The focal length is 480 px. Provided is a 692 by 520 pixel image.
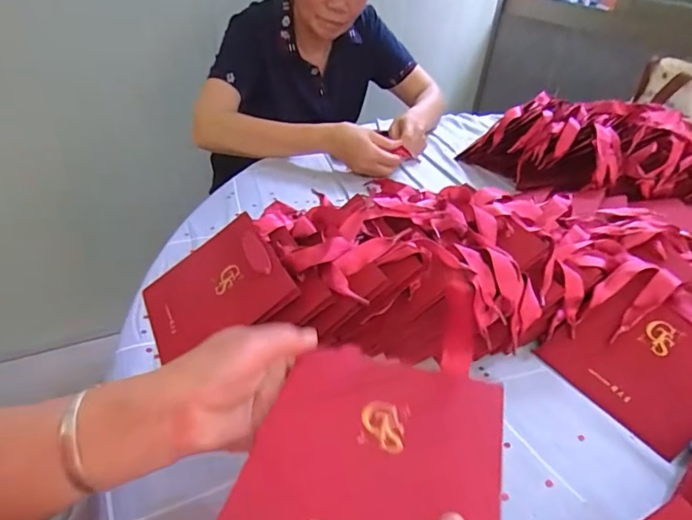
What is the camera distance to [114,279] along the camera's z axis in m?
1.022

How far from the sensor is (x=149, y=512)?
1.074ft

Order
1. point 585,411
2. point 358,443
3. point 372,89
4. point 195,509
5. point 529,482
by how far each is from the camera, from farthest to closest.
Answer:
point 372,89 > point 585,411 > point 529,482 > point 195,509 > point 358,443

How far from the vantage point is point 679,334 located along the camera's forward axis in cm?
44.8

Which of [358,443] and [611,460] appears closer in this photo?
[358,443]

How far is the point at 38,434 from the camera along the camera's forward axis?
29.2cm

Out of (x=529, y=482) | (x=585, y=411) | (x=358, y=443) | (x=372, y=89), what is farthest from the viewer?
(x=372, y=89)

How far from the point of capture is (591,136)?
0.739 m

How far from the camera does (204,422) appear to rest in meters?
0.282

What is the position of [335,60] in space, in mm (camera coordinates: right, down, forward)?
(-24, -464, 1118)

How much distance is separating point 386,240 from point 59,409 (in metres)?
0.288

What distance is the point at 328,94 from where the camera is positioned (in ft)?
3.682

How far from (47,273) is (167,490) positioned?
0.809m

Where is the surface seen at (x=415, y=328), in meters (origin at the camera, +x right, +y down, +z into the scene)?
(0.066, 0.066, 0.457)

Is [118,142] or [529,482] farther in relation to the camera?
[118,142]

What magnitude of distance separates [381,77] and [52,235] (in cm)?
80.0

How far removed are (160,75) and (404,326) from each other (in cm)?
45.2

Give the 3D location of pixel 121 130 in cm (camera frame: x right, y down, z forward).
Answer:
(-35.1, -20.2, 75.1)

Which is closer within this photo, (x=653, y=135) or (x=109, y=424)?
(x=109, y=424)

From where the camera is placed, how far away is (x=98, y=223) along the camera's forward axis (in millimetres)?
937

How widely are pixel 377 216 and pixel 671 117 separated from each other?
579mm

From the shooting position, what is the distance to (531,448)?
40.0 centimetres

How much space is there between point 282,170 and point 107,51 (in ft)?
0.996
